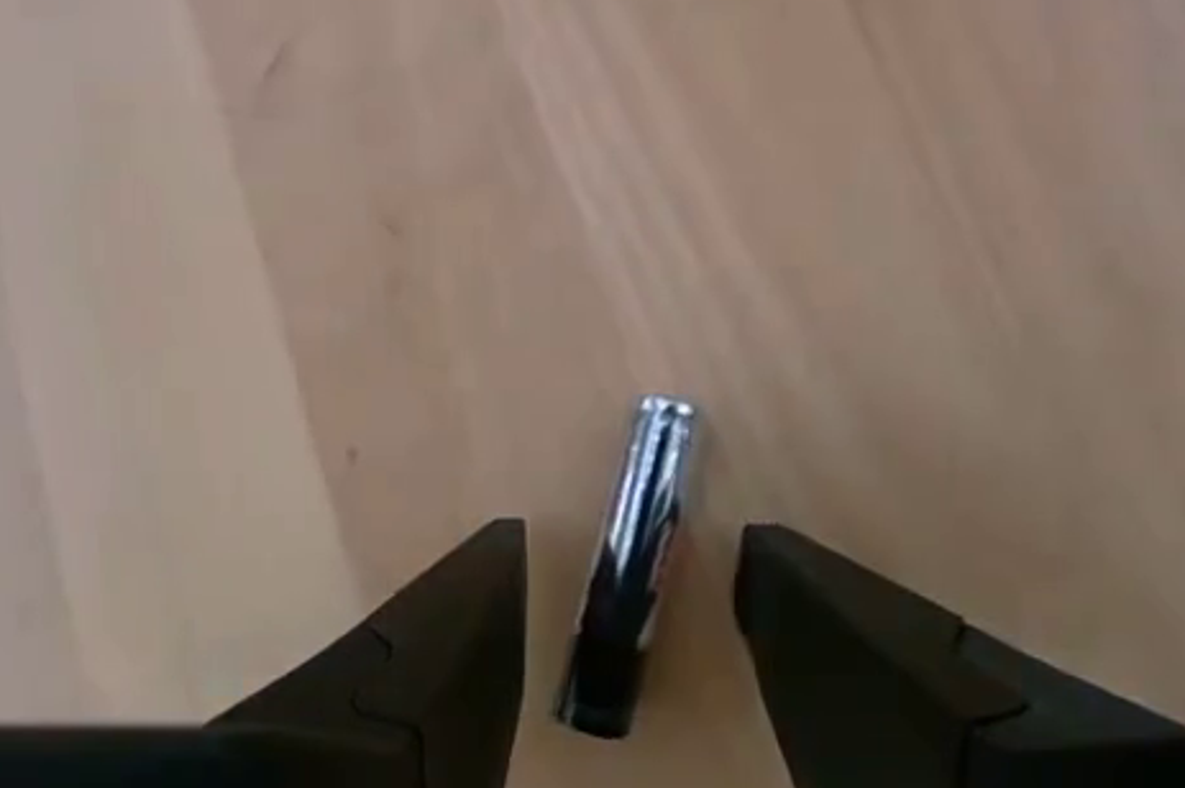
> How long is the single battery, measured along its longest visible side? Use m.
0.040 m
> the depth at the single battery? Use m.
0.097 m
